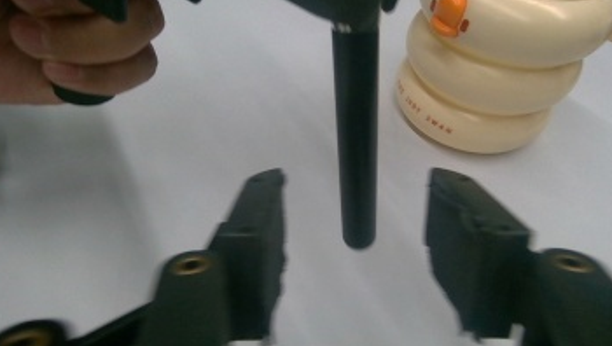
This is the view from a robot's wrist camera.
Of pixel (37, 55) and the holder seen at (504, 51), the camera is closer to pixel (37, 55).
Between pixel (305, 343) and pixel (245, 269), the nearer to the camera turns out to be pixel (245, 269).
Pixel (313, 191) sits 21.8 centimeters from the camera.
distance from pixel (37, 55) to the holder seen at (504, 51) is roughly 20.5 centimeters
